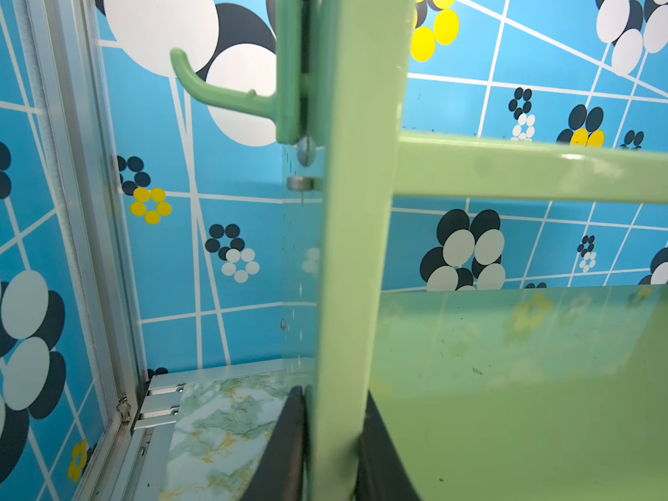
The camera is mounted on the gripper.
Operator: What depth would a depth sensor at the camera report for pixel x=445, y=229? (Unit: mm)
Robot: Roughly 430mm.
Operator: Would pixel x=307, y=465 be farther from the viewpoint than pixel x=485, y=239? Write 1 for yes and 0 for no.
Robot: 0
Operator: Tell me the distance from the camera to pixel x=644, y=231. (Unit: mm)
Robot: Roughly 554mm.
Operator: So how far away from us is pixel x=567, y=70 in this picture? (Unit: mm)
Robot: Roughly 392mm.
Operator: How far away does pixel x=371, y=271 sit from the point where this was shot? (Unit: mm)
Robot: Roughly 60mm.
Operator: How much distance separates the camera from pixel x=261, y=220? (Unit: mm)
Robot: Roughly 344mm.
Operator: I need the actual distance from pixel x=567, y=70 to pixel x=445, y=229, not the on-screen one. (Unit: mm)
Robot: Roughly 256mm.
